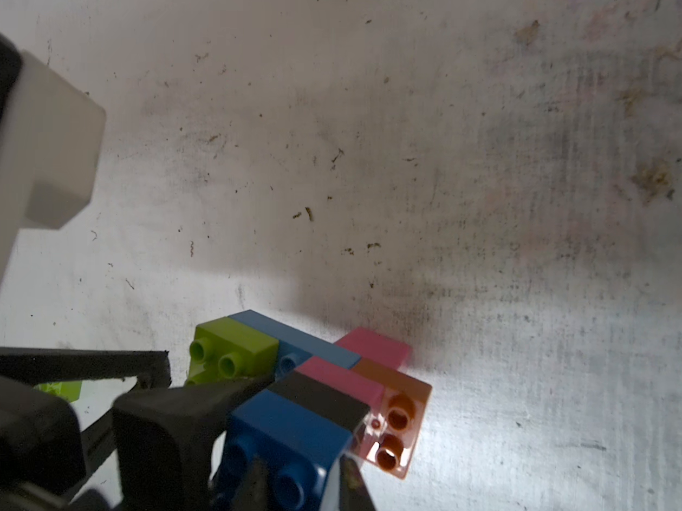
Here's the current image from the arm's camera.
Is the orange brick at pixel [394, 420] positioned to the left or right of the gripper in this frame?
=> right
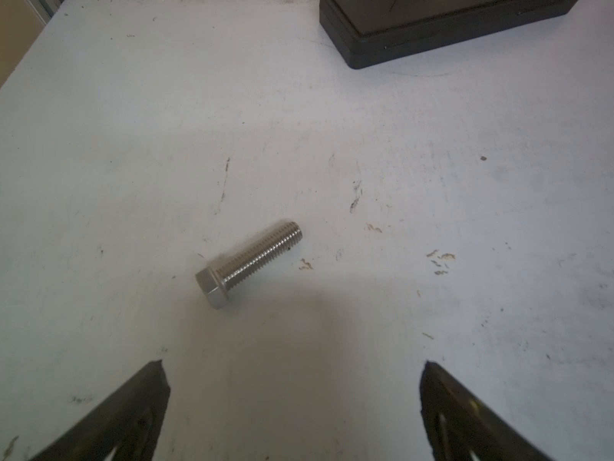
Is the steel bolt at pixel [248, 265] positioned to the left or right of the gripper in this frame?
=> left
